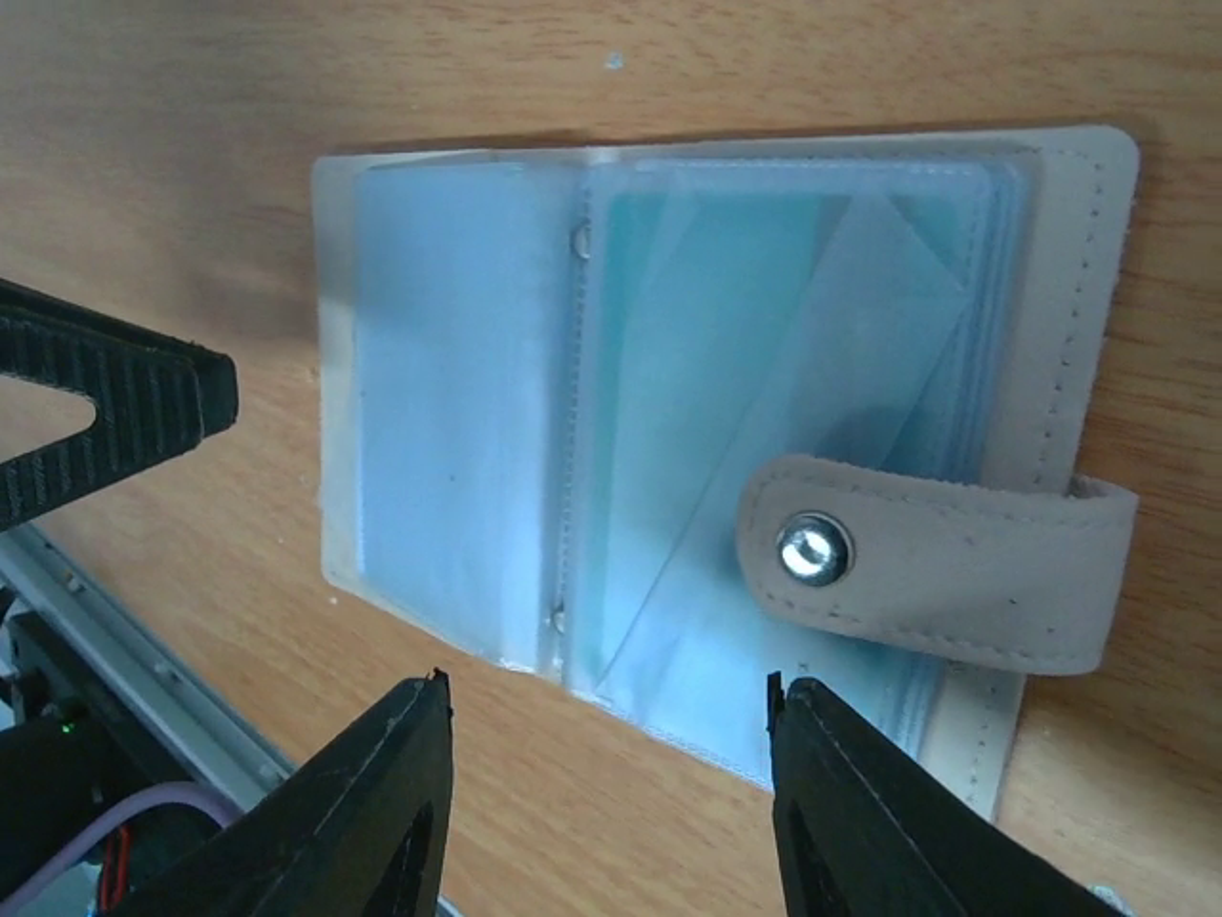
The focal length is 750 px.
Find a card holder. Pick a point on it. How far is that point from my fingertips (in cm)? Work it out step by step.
Where the fingertips would meet: at (610, 719), depth ≈ 9.5 cm
Card holder: at (583, 344), depth ≈ 13.2 cm
Forward = object depth - fingertip depth = 13.2 - 9.5 = 3.7 cm
Right of the fingertips ≈ -0.5 cm
Down from the fingertips ≈ -5.3 cm
Straight-line distance = √(forward² + right² + down²) = √(3.7² + (-0.5)² + (-5.3)²) = 6.5 cm
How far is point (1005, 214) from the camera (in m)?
0.091
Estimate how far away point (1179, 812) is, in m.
0.094
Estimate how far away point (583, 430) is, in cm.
13.5
